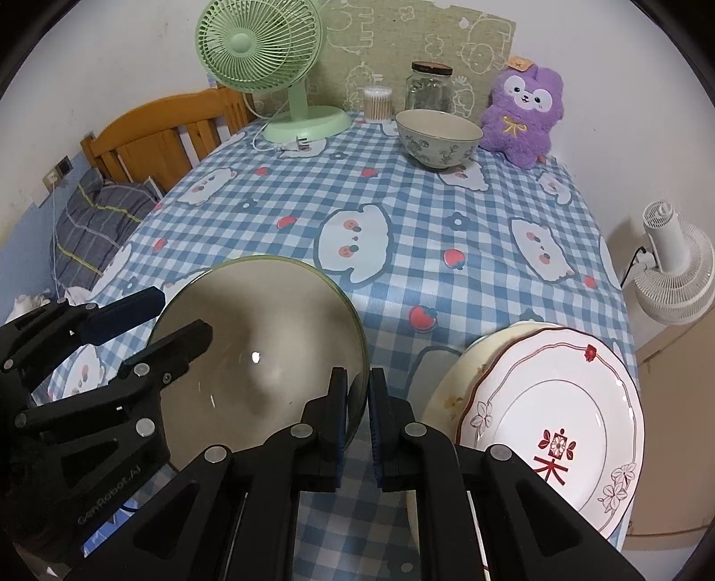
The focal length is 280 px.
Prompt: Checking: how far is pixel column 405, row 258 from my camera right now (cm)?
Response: 26.1 cm

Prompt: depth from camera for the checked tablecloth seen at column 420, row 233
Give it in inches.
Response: 11.0 in

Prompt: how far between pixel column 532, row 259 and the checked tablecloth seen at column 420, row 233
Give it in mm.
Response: 134 mm

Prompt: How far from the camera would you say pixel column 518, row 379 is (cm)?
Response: 15.1 cm

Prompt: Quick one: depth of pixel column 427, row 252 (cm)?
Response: 26.5 cm

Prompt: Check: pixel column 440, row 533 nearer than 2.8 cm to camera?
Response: No

